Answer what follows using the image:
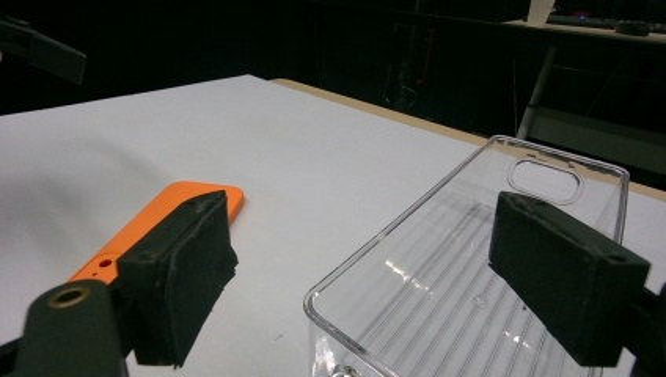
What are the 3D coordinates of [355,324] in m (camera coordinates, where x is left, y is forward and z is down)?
(-0.014, 0.198, 0.079)

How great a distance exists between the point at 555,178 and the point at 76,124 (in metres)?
0.57

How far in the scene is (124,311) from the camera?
5.9 centimetres

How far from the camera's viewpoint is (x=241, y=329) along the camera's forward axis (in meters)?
0.21

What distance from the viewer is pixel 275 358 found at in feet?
0.63

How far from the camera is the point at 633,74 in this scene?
143.5 cm

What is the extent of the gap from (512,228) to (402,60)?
82.27 inches

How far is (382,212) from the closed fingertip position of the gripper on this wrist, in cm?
21.2

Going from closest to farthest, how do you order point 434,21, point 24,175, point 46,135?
point 24,175 < point 46,135 < point 434,21

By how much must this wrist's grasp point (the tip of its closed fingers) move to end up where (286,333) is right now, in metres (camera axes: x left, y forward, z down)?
(0.036, 0.093, 0.082)

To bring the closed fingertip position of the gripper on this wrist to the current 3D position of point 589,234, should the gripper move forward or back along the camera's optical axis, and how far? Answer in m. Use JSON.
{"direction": "back", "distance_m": 0.042}

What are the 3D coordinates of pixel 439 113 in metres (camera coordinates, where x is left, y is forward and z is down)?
(-0.617, 1.972, -0.428)

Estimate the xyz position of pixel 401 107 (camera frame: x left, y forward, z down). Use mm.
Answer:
(-416, 2059, -484)

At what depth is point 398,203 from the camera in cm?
33.3

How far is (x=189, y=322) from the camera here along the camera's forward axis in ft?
0.23

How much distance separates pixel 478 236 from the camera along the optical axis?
11.53 inches

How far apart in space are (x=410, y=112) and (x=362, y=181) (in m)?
1.86

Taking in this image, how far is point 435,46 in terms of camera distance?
1917 millimetres

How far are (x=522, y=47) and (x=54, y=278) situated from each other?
187.5cm

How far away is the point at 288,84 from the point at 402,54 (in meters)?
1.40

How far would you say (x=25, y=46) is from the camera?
257mm

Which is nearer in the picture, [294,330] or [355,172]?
[294,330]

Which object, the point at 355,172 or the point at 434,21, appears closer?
the point at 355,172

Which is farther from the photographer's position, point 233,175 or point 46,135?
point 46,135

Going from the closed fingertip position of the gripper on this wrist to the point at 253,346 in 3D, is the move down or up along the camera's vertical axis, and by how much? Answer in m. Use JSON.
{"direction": "down", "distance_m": 0.085}

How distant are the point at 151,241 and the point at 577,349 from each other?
86 millimetres

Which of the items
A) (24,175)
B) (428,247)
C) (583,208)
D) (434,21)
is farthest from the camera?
(434,21)
